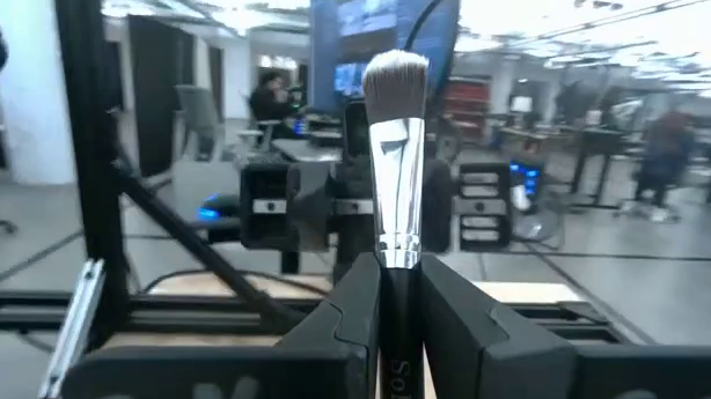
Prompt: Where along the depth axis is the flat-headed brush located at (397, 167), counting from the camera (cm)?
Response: 10 cm

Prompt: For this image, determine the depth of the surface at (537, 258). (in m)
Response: 2.96 m

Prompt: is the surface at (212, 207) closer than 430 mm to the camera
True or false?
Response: false

